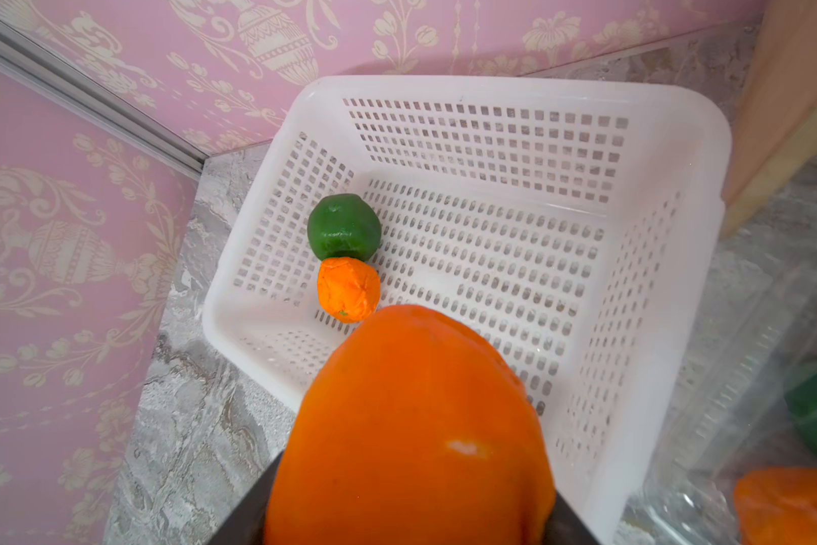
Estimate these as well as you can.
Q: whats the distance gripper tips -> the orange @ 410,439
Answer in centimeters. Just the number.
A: 3.3
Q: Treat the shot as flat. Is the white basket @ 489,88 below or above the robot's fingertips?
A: Above
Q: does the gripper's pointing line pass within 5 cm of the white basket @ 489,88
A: No
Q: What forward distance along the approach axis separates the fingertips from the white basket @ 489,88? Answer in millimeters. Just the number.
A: 223
